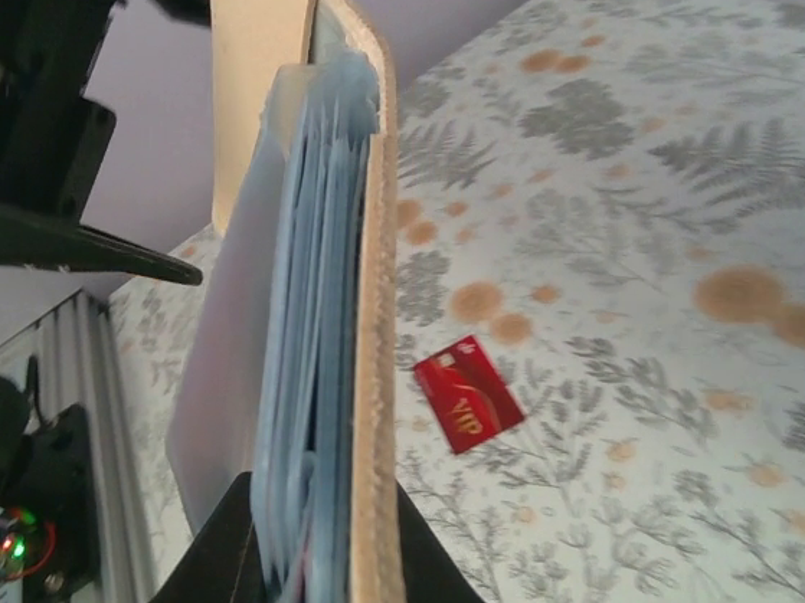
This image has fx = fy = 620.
[request] How far should the jaws open to grab the red credit card?
[reply] 5.1 cm
[request] distance camera the red credit card
[reply] 43.8 cm
